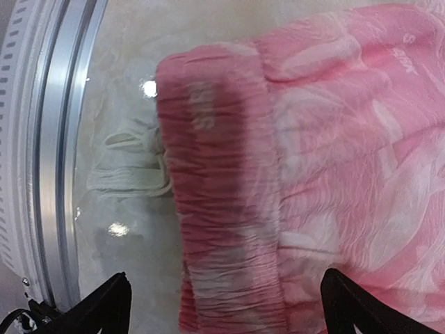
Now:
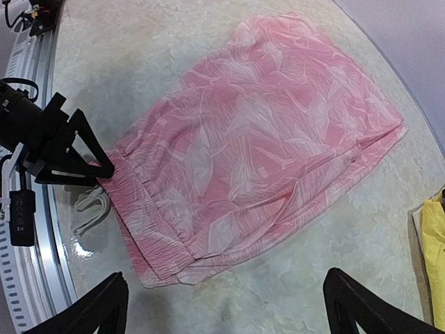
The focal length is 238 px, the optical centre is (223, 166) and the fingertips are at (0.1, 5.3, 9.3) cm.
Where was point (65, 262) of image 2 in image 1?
[71, 223]
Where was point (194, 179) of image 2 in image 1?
[378, 232]
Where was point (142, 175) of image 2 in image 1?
[291, 162]
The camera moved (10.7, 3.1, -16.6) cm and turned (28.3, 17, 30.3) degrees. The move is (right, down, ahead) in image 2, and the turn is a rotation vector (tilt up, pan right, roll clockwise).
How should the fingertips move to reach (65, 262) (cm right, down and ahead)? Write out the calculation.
Match in image 1: (71, 223)
Lens distortion: large, but it has little effect on this depth
Without the rotation = (71, 223) rotated by (-28.3, -17, -30.3) degrees = (-32, 619)
Disparity in y = 619 - 262 = 357 px
Pixels from centre = 619 - 166 = 453 px
Depth = (focal length × move down - pixels from centre × move ahead) / disparity = (238 × 3.1 - 453 × (-16.6)) / 357 = (737.8 - (-7519.8)) / 357 = 8257.6 / 357 = 23.1 cm
Right of the camera ≈ -19.6 cm
Down from the camera ≈ 11.9 cm
Offset = (right, down, depth) - fingertips = (-19.6, 11.9, 23.1) - (0.1, 5.3, 9.3) = (-19.7, 6.6, 13.8) cm
Between the fingers? no
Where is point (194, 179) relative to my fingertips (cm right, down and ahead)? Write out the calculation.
Match in image 1: (378, 232)
Lens distortion: large, but it has little effect on this depth
Without the rotation = (378, 232) rotated by (-28.3, -17, -30.3) degrees = (354, 277)
Disparity in x = 354 - 194 = 160 px
Pixels from centre = 354 - 223 = 131 px
Depth = (focal length × move right - pixels from centre × move ahead) / disparity = (238 × 10.7 - 131 × (-16.6)) / 160 = (2546.6 - (-2174.6)) / 160 = 4721.2 / 160 = 29.5 cm
Right of the camera = (x - centre x) × depth / focal length = (194 - 223) × 29.5 / 238 = -3.6 cm
Down from the camera = (y - centre y) × depth / focal length = (179 - 166) × 29.5 / 238 = 1.6 cm
Offset = (right, down, depth) - fingertips = (-3.6, 1.6, 29.5) - (0.1, 5.3, 9.3) = (-3.7, -3.7, 20.2) cm
Between the fingers? no
